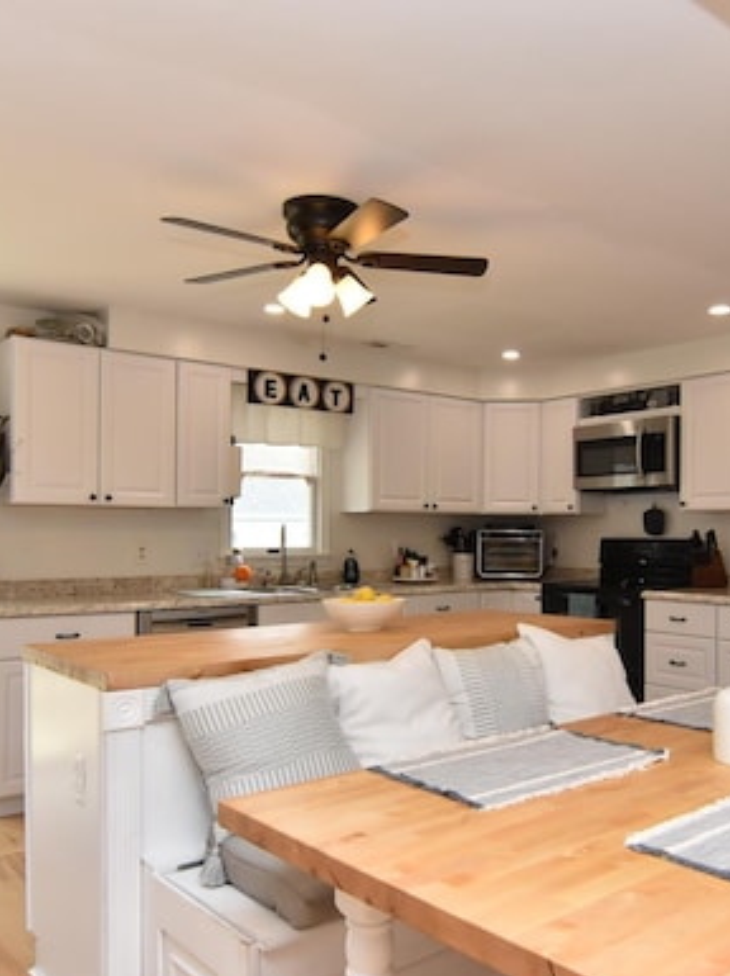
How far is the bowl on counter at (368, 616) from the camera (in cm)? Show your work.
Endpoints: (325, 613), (401, 613)
True span: about 23.7 cm
Span in pixels = 401 - 325 = 76 px
Focal length: about 900 px
Distance from the camera = focal length * true span / span in pixels = 900 * 23.7 / 76 = 280.7 cm
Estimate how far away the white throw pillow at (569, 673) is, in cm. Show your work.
Endpoints: (528, 624), (565, 724)
True span: about 30.8 cm
Span in pixels = sqrt((565 - 528)^2 + (724 - 624)^2) = 107 px
Distance from the camera = focal length * true span / span in pixels = 900 * 30.8 / 107 = 259.1 cm
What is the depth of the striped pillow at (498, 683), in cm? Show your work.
Endpoints: (448, 693), (544, 680)
True span: about 26.5 cm
Span in pixels = sqrt((544 - 448)^2 + (693 - 680)^2) = 97 px
Distance from the camera = focal length * true span / span in pixels = 900 * 26.5 / 97 = 245.9 cm
